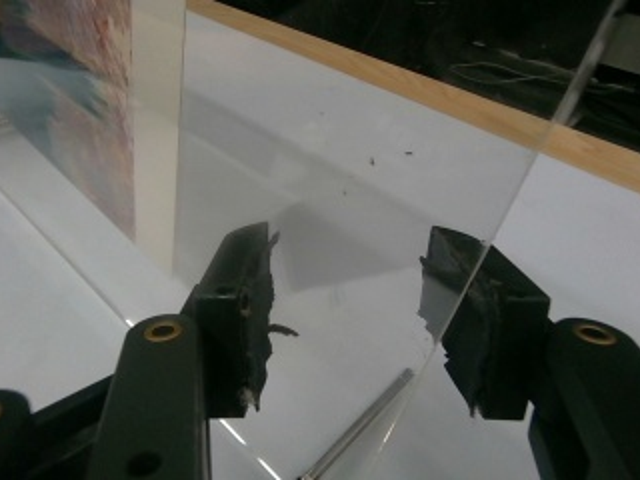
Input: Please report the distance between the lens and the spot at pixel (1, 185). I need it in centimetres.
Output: 26.1cm
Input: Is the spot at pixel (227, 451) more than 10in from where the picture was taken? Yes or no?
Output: No
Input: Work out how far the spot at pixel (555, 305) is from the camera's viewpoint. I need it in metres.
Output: 0.219m
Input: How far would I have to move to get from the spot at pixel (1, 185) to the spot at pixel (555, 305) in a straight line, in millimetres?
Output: 324mm
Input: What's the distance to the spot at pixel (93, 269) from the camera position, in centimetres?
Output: 21.8cm
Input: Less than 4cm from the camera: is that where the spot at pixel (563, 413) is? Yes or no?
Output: No
